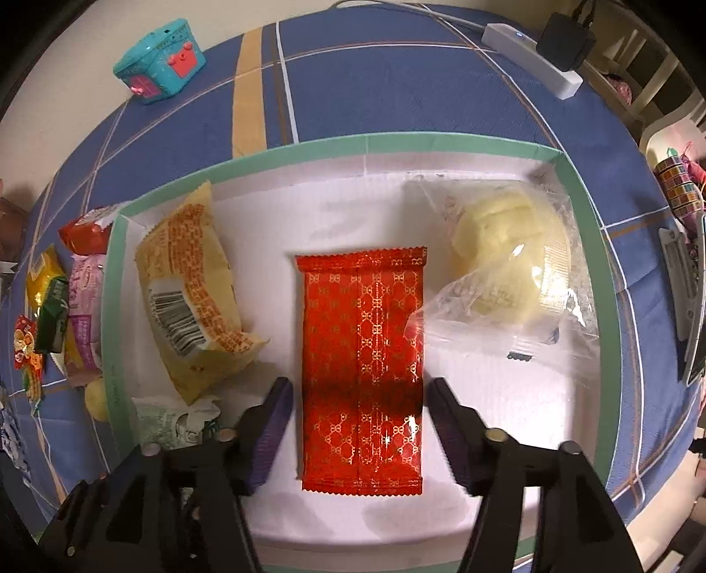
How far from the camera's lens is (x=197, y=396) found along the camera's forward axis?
0.377 ft

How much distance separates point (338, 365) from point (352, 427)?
0.030m

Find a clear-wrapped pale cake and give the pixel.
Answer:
(512,260)

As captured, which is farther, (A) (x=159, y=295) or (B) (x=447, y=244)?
(B) (x=447, y=244)

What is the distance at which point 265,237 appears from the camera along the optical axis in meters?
0.138

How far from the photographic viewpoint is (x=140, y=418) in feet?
0.350

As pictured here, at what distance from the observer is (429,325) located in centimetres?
11.9

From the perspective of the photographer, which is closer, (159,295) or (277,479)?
(159,295)

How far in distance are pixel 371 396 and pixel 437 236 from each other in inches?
3.40

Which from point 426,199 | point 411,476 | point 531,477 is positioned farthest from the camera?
point 426,199

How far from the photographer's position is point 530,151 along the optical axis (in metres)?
0.113

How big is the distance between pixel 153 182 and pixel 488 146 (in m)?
0.235

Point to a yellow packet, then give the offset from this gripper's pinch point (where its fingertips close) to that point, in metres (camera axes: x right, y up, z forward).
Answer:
(189, 282), offset (-0.076, 0.049, -0.025)

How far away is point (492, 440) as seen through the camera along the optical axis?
0.235ft

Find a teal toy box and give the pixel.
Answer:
(159,61)

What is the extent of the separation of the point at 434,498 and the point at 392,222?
5.89 inches

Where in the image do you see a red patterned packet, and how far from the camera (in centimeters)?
(362, 366), 11.9 centimeters

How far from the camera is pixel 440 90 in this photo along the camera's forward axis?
148 millimetres

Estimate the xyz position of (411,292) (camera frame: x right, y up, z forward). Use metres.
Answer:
(0.024, 0.008, 0.120)

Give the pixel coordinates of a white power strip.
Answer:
(534, 57)

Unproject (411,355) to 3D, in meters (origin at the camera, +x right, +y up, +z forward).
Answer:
(0.024, -0.020, 0.118)

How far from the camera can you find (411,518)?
4.54 inches
